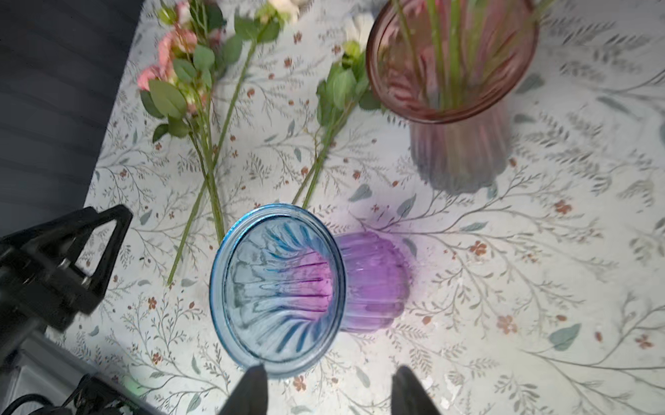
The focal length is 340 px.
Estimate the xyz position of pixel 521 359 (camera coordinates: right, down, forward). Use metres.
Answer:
(0.188, 0.141, 0.344)

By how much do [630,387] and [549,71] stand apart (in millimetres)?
300

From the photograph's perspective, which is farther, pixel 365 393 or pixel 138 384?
pixel 138 384

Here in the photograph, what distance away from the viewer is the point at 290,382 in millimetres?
433

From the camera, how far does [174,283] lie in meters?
0.53

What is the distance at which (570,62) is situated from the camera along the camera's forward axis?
36.6 centimetres

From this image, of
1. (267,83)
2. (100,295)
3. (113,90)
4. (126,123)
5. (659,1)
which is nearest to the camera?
(100,295)

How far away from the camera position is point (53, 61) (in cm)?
60.6

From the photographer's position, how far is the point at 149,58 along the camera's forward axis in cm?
64.1

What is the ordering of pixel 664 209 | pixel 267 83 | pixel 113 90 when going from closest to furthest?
1. pixel 664 209
2. pixel 267 83
3. pixel 113 90

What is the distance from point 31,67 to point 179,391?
0.58 metres

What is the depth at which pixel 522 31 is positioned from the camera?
183 millimetres

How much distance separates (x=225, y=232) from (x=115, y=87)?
46.5cm

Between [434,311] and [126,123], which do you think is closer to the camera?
[434,311]

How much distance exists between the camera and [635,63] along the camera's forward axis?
34.4 cm

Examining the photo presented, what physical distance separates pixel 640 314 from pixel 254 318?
1.132ft

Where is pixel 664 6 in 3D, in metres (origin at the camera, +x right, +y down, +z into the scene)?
(0.339, -0.193, 0.341)

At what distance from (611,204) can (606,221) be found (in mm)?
17

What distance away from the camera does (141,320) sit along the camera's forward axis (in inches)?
21.39

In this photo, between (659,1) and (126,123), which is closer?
(659,1)

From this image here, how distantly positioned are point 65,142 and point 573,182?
83.3cm

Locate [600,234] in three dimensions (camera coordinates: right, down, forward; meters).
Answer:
(0.262, 0.024, 0.335)

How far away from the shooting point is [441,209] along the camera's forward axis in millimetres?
395
